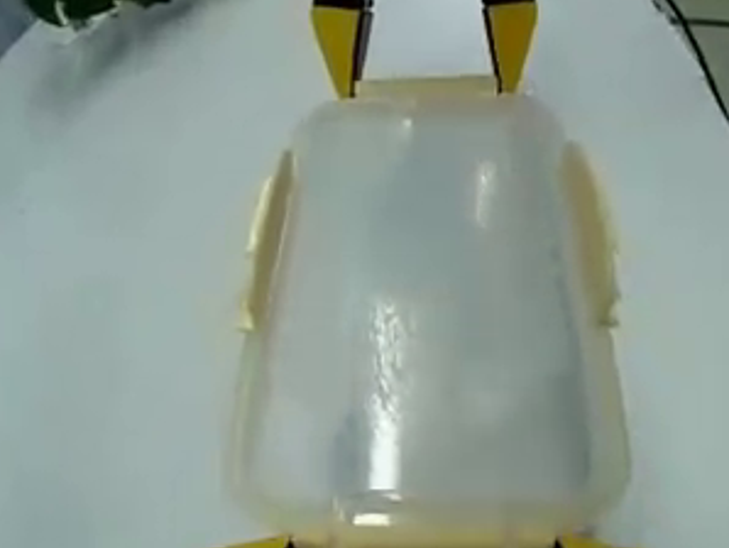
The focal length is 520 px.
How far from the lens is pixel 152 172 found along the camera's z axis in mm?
399

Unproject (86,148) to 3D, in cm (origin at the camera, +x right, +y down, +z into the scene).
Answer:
(-29.1, -13.0, 47.2)

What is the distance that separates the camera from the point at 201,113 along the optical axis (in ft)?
1.41

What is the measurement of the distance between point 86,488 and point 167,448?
6.5 cm

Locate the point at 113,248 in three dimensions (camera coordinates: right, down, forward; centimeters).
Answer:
(-19.0, -2.1, 35.9)

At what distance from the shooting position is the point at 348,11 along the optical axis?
19.9cm

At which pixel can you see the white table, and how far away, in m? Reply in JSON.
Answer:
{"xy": [45, 343], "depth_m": 0.327}

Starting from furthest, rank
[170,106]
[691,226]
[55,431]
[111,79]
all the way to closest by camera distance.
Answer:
[111,79]
[170,106]
[55,431]
[691,226]

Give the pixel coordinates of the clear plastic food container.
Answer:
[426,319]

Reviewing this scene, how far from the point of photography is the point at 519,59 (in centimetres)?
19.3

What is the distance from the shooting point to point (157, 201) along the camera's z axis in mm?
373

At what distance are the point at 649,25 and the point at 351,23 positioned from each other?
0.31 meters

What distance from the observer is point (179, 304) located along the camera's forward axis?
0.30 metres

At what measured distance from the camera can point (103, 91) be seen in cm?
54.6

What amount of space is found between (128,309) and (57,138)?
0.34 m

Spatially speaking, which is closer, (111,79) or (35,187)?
(35,187)

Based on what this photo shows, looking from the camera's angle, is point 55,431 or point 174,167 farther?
point 174,167

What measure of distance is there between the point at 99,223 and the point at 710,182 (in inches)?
17.29

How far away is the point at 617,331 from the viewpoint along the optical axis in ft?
0.72
